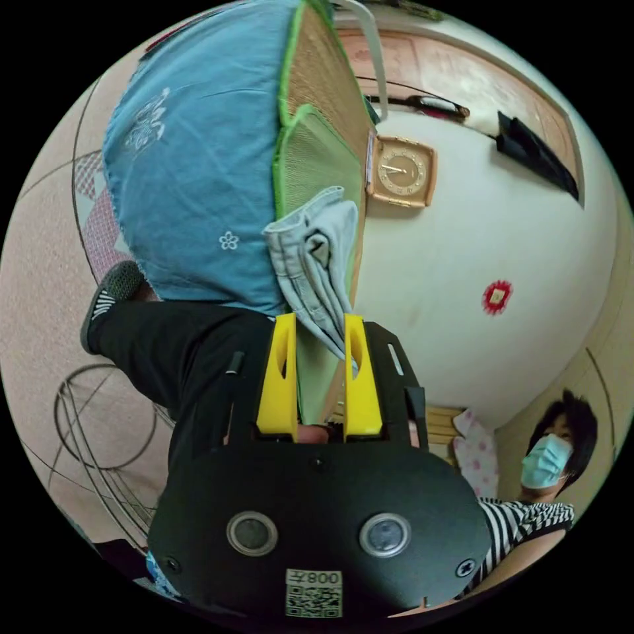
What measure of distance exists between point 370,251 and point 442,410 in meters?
2.367

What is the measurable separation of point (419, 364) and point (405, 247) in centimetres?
126.1

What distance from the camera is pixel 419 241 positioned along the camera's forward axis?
3.750 ft

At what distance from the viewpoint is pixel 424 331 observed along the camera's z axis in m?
1.572

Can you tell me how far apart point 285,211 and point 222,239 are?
0.103m

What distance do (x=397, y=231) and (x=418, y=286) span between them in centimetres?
46.9

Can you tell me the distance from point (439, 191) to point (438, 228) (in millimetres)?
266

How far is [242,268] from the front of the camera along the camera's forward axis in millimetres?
275

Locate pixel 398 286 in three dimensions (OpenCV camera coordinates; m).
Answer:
(0.630, -0.295, 1.410)

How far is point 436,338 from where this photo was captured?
61.74 inches

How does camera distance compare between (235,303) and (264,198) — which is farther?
(235,303)

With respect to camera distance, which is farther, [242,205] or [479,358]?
[479,358]

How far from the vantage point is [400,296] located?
1.454 meters

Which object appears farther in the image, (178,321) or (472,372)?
(472,372)

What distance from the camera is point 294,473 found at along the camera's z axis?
0.143ft

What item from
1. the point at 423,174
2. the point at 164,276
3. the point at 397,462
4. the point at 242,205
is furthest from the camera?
the point at 423,174

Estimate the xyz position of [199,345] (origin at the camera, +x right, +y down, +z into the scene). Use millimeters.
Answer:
(-187, 33, 246)

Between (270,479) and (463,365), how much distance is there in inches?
90.44

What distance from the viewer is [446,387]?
1926mm

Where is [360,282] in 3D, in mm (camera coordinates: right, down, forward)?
(334, -342, 1503)

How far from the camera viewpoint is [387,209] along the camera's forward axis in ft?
3.548

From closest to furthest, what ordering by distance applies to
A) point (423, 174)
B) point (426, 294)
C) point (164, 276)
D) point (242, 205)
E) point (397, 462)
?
1. point (397, 462)
2. point (242, 205)
3. point (164, 276)
4. point (423, 174)
5. point (426, 294)

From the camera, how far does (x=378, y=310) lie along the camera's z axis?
5.285 feet
